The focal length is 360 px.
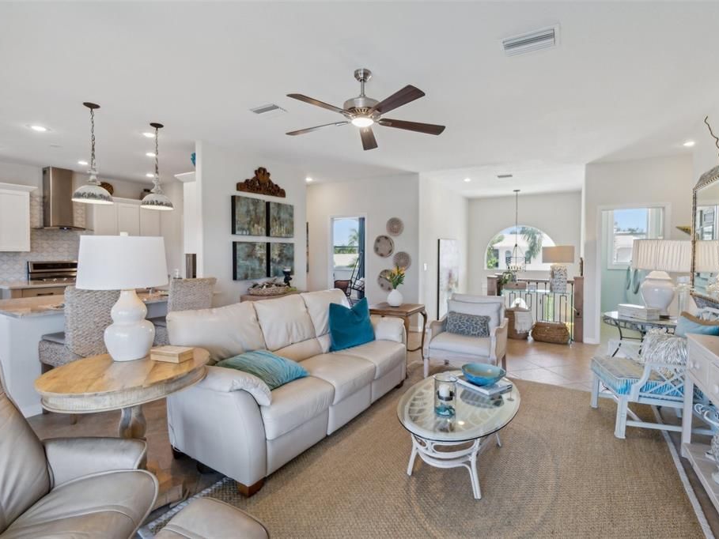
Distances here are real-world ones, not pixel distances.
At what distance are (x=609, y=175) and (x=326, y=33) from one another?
483 cm

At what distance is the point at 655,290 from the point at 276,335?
12.5 ft

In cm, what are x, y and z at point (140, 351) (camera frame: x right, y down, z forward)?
(-121, 46, 205)

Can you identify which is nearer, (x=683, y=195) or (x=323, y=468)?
(x=323, y=468)

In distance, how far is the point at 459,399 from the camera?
93.3 inches

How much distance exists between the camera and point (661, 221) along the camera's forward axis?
4904mm

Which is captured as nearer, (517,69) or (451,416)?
(451,416)

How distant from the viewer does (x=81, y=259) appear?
1.94 metres

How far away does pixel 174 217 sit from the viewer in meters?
7.10

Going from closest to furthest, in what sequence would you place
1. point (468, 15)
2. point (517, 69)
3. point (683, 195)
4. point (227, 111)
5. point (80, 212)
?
1. point (468, 15)
2. point (517, 69)
3. point (227, 111)
4. point (683, 195)
5. point (80, 212)

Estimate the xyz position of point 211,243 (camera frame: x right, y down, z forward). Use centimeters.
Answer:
(-189, -34, 471)

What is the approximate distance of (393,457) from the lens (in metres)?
2.40

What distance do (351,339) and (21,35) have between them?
3156 mm

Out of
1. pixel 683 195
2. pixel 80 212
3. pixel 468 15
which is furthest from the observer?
pixel 80 212

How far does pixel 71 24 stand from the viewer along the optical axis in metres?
2.23

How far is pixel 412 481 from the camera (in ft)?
7.06

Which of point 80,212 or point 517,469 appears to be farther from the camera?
point 80,212

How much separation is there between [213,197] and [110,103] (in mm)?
1478

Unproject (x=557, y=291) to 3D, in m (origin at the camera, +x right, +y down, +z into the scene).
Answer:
(3.27, 0.36, 5.81)

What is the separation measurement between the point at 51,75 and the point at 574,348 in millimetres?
6478

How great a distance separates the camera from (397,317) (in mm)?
4426

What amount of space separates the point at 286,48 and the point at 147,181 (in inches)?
236

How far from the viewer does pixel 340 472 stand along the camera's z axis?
2257 mm
